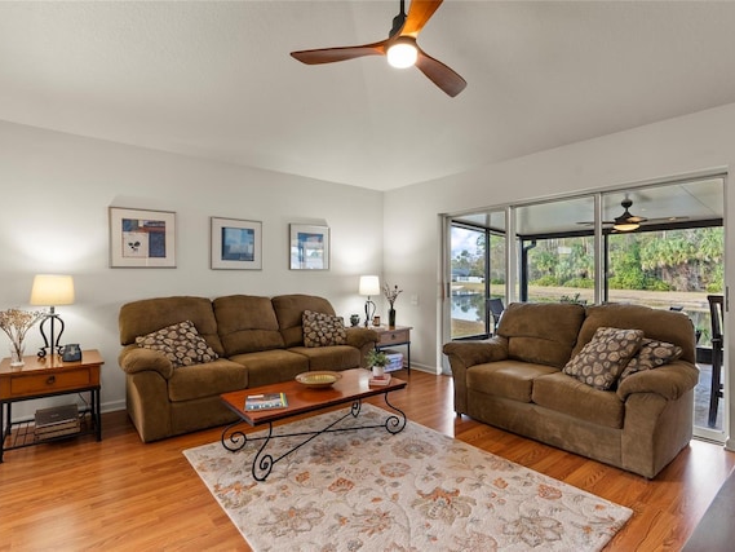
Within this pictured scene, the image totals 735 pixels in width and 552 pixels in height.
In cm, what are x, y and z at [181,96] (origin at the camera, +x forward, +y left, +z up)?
(341, 156, 151)

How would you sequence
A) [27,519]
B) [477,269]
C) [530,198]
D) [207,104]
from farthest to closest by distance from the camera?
[477,269]
[530,198]
[207,104]
[27,519]

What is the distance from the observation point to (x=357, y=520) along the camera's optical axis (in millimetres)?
2139

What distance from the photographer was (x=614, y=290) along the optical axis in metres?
3.72

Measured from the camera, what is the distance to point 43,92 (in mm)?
3179

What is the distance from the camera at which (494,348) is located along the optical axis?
12.3 feet

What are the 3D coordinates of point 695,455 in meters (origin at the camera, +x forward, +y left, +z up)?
(2.80, -2.39, -1.31)

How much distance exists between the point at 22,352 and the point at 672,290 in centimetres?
556

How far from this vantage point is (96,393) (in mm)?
3254

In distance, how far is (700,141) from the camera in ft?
10.0

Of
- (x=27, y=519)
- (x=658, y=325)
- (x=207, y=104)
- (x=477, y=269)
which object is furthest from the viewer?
(x=477, y=269)

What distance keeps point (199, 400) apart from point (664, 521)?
3.26 metres

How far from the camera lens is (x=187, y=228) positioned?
4423 millimetres

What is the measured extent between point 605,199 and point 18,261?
535cm

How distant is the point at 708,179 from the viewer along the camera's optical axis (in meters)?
3.14

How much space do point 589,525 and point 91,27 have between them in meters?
4.27

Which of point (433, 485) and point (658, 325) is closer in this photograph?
point (433, 485)

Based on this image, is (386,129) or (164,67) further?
(386,129)

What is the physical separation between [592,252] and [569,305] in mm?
662

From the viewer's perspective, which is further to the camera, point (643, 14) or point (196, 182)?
point (196, 182)

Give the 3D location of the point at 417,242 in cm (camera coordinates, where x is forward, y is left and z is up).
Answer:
(554, -71, 47)

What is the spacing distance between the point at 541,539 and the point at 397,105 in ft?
12.0

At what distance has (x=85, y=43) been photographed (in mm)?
2817
